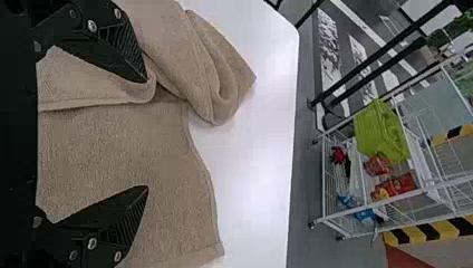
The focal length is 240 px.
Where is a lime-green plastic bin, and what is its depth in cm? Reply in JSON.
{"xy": [378, 127], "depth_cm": 142.0}
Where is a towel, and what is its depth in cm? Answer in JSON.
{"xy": [117, 143], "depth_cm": 26.8}
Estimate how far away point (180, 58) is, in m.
0.321
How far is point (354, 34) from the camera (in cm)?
414.4
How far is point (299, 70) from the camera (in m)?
2.402
